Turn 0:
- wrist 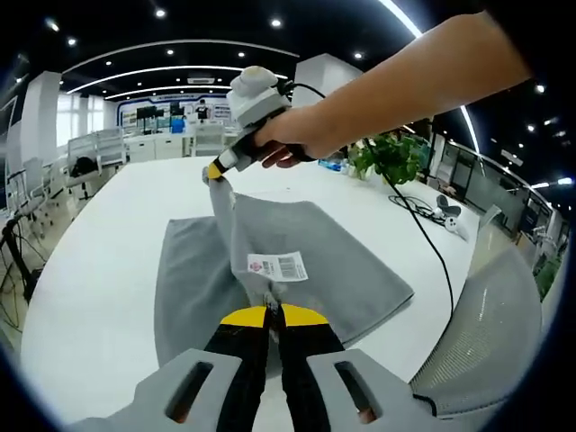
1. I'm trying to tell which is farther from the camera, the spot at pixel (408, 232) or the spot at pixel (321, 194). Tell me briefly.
Probably the spot at pixel (321, 194).
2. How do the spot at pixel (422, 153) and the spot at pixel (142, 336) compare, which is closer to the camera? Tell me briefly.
The spot at pixel (142, 336), I think.
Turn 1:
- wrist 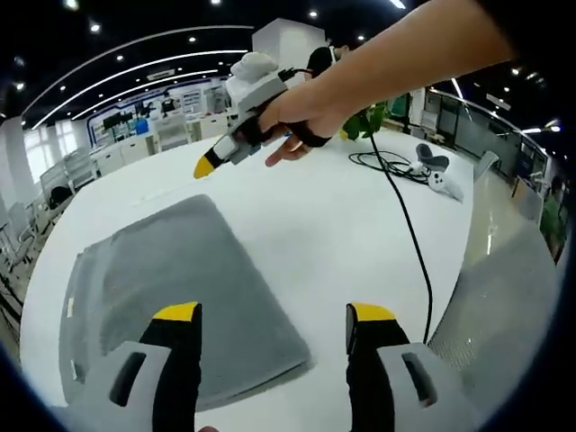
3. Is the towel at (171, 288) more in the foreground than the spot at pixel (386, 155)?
yes
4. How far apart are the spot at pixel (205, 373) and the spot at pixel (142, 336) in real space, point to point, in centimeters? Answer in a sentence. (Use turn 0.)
They're about 17.4 cm apart.
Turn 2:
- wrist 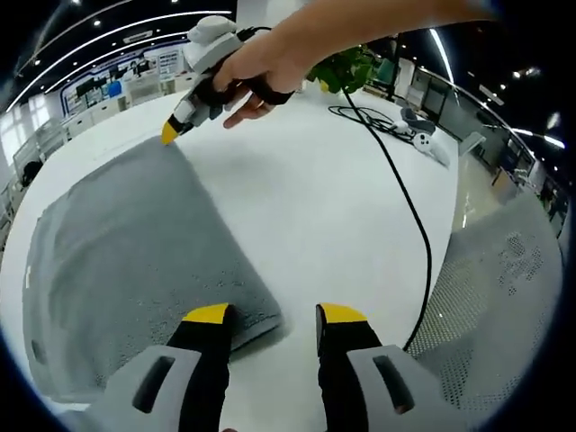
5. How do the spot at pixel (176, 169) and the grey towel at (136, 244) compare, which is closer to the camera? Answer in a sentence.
The grey towel at (136, 244) is closer.
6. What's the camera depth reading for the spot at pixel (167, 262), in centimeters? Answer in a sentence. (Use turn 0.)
I'd estimate 25.7 cm.
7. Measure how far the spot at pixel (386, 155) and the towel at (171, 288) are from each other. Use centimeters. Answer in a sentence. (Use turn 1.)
I'd say 81.4 cm.
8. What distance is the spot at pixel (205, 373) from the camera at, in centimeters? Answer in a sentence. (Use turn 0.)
That's 5.1 cm.
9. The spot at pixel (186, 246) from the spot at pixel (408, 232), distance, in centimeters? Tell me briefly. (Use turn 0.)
Best guess: 57.4 cm.
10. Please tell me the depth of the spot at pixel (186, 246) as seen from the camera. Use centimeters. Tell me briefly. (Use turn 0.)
30.1 cm from the camera.
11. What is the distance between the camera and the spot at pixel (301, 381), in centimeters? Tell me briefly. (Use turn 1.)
Estimated at 13.1 cm.
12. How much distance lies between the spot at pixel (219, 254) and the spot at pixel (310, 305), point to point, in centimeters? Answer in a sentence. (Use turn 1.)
It's about 14.9 cm.
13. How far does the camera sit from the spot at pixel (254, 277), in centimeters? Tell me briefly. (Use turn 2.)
Estimated at 14.4 cm.
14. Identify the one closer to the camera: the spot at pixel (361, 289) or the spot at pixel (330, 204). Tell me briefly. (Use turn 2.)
Looks like the spot at pixel (361, 289).
